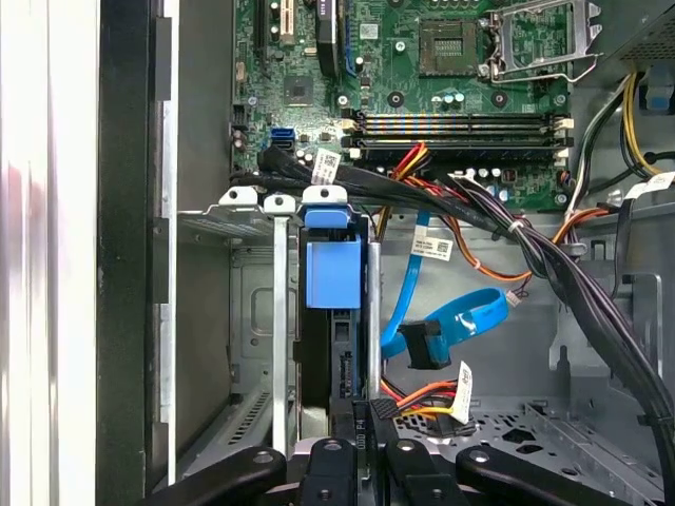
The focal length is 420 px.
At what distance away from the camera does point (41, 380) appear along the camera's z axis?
0.33m

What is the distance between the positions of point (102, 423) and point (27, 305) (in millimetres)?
246

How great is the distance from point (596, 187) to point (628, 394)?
0.15 m

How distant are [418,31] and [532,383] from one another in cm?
27.7

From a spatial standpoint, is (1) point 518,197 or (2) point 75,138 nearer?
(1) point 518,197

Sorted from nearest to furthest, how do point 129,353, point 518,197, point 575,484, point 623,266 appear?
point 575,484, point 129,353, point 623,266, point 518,197

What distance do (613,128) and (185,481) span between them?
35.1cm

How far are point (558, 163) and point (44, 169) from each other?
1.303 feet

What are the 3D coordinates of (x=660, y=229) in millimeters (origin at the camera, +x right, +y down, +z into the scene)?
(165, -14, 210)

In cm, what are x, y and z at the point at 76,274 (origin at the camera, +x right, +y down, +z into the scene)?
(-20.7, 1.4, 33.2)

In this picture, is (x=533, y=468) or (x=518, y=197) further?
(x=518, y=197)

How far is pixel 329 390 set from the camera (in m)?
0.17

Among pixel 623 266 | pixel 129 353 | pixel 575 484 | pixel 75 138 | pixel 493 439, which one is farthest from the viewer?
pixel 75 138

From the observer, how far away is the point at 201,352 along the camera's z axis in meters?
0.25

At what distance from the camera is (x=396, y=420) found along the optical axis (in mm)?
309

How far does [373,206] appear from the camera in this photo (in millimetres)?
259

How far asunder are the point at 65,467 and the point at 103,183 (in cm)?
29.6

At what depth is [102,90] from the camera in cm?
15.1

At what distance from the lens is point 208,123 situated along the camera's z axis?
0.806 ft

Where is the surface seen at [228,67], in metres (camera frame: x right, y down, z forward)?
(-0.076, -0.135, 0.296)

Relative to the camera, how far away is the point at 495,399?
316 millimetres

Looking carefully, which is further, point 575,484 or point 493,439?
point 493,439

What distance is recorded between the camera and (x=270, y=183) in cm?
25.6
